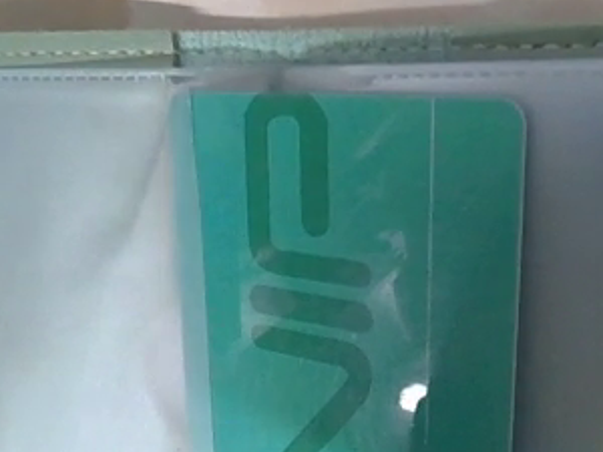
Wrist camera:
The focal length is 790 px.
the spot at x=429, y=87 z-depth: 10.1 centimetres.
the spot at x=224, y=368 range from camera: 12.2 centimetres.
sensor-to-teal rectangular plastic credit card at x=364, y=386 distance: 10.9 centimetres.
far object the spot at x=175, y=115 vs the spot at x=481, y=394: The spot at x=175, y=115.
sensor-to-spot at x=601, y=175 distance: 9.3 centimetres.
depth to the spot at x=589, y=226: 9.4 centimetres.
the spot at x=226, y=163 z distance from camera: 11.6 centimetres.
